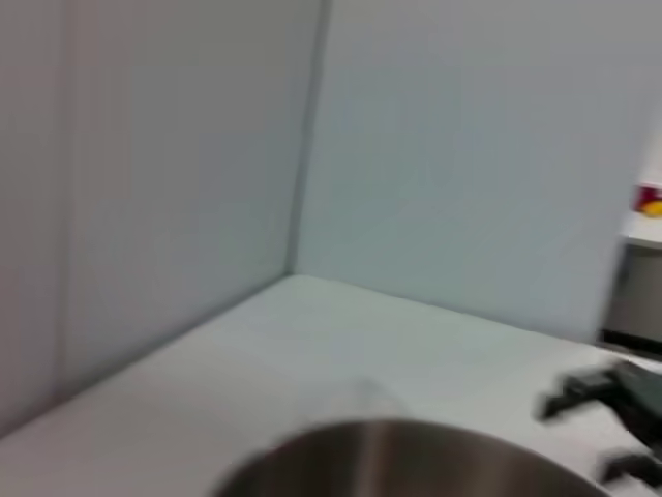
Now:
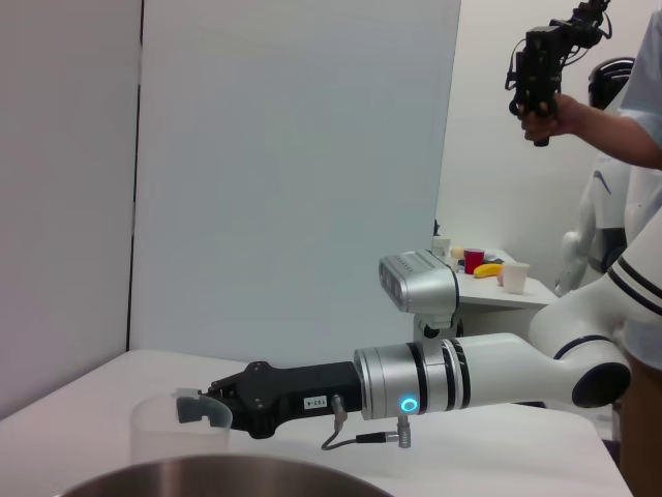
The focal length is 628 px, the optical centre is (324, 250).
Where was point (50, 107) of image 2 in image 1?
[239, 26]
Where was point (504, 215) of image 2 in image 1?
out of view
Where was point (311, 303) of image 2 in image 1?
[484, 246]
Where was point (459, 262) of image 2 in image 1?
[628, 198]
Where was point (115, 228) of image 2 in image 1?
[288, 152]
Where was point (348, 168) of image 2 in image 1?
[544, 99]
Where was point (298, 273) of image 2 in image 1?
[473, 213]
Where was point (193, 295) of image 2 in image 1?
[359, 226]
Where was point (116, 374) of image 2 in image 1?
[283, 298]
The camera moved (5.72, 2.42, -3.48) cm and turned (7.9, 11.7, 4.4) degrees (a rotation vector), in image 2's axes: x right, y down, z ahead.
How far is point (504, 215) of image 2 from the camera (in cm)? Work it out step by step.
In image 1: out of view, so can't triangulate
Estimated depth ≈ 254.3 cm
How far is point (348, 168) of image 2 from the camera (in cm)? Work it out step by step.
In image 1: (544, 99)
Lens distortion: small
Corrected for the turn = (544, 99) rotated by (-7.9, -11.7, -4.4) degrees = (396, 183)
Disparity in x = 396 - 348 = 48 px
Pixels from centre = 396 - 324 = 72 px
Depth = (focal length × move right - pixels from centre × move ahead) / disparity = (628 × 5.72 - 72 × (-3.48)) / 48 = (3592.16 - (-250.56)) / 48 = 3842.72 / 48 = 80.1 cm
